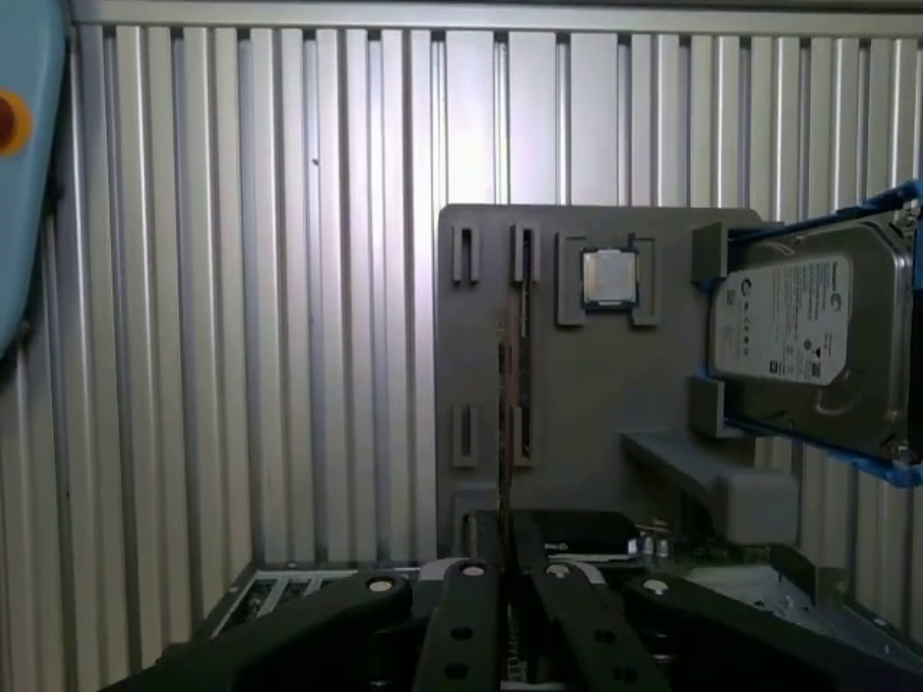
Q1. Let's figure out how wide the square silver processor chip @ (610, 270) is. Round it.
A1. It measures about 0.03 m.

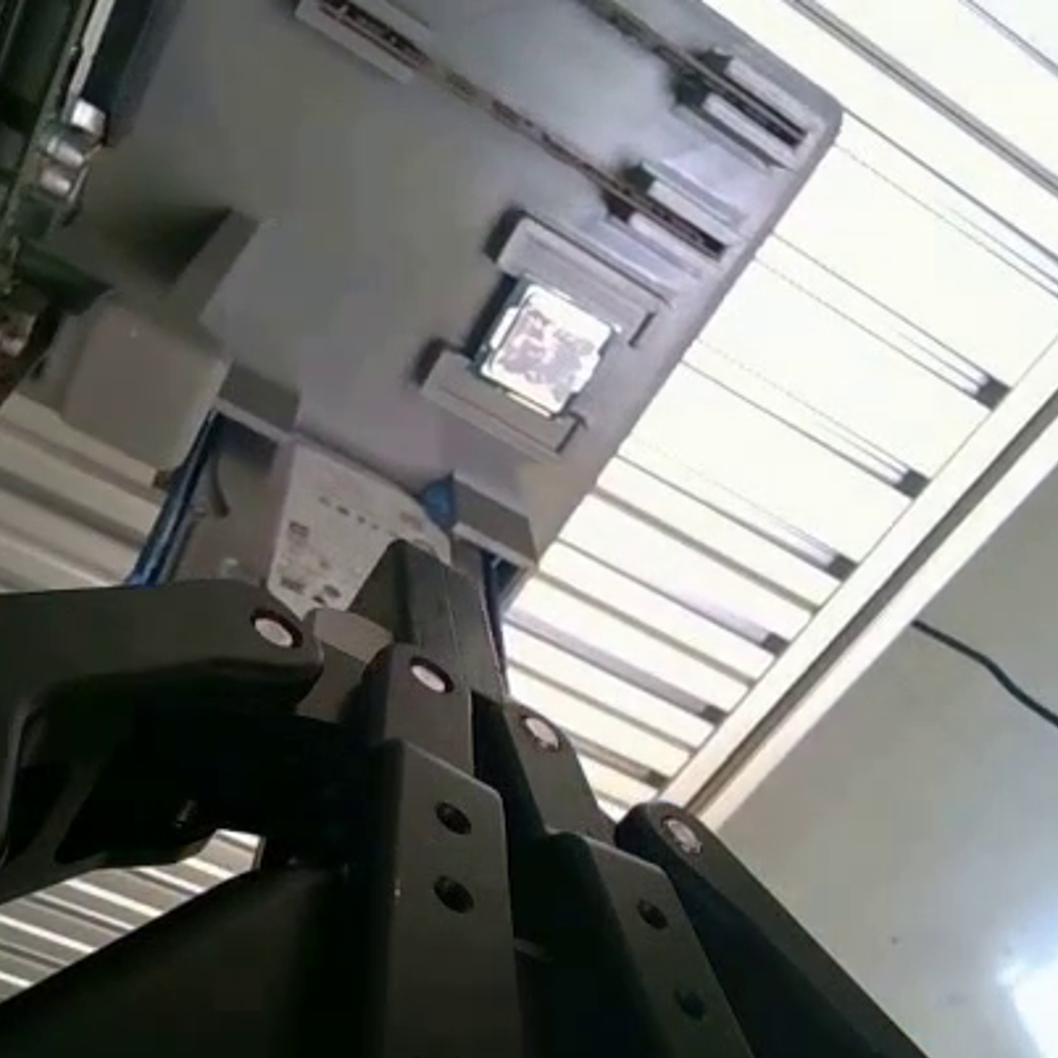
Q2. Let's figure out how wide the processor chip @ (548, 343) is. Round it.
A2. It measures about 0.04 m.

